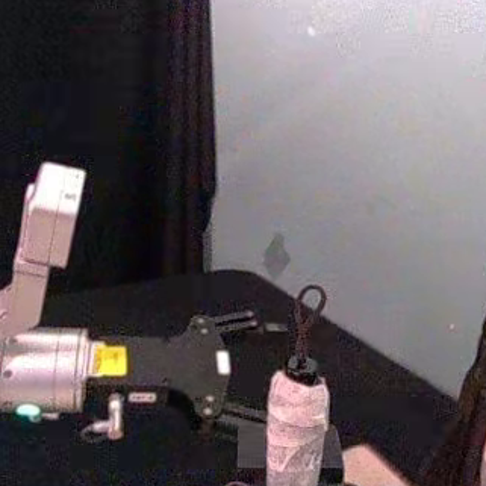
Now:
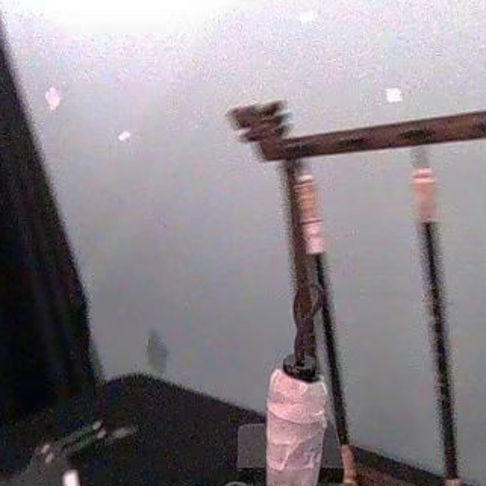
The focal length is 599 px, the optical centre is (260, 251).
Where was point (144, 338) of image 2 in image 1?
[266, 239]
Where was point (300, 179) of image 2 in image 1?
out of view
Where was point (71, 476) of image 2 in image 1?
[224, 354]
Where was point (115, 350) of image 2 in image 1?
[231, 242]
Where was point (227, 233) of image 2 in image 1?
[397, 160]
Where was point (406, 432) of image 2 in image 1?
out of view
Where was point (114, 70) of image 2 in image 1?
out of view
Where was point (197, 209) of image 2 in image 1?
[370, 126]
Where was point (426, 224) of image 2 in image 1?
out of view
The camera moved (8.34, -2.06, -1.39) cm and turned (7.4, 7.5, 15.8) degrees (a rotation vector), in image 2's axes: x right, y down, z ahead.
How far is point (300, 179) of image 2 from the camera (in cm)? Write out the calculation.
In image 1: out of view, so can't triangulate
Depth: about 37.9 cm
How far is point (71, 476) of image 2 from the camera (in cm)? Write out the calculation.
In image 1: (224, 354)
Lens distortion: small
With the camera's turn undone = (224, 354) rotated by (-7.4, -7.5, -15.8) degrees = (185, 454)
Disparity in x = 185 - 71 = 114 px
Pixels from centre = 185 - 260 = -75 px
Depth = (focal length * move right - pixels from centre * move ahead) / disparity = (599 * 8.34 - (-75) * (-1.39)) / 114 = (4995.66 - 104.25) / 114 = 4891.41 / 114 = 42.9 cm
